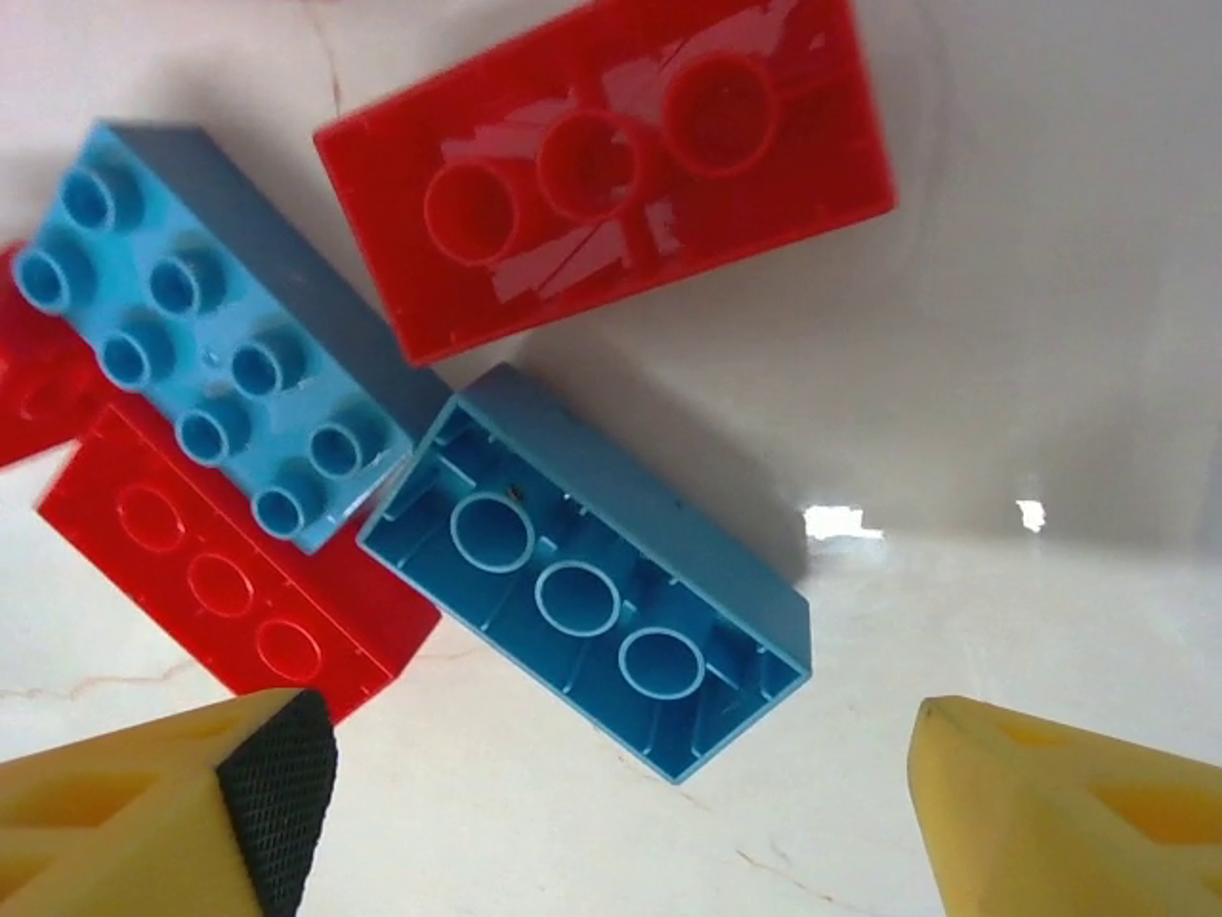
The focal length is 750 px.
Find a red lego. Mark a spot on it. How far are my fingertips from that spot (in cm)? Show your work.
Where the fingertips would meet: at (618, 727), depth ~ 9.4 cm
Red lego: at (642, 144), depth ~ 8.5 cm
Ahead = object depth - fingertip depth = 8.5 - 9.4 = -0.9 cm
Right of the fingertips ~ 0.3 cm
Down from the fingertips ~ -6.9 cm
Total distance = sqrt(ahead**2 + right**2 + down**2) = sqrt((-0.9)**2 + 0.3**2 + (-6.9)**2) = 7.0 cm
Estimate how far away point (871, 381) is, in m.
0.112
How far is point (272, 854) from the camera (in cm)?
8.0
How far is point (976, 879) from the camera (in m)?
0.078
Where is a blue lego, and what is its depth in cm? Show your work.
Position in the image: (520, 516)
Edge pixels: (421, 443), (771, 708)
Size in the image = sqrt((771 - 421)**2 + (708 - 443)**2) = 439 px
Real size ~ 6.4 cm
Distance from the camera = focal length * real size / size in the image = 750 * 6.4 / 439 = 10.9 cm
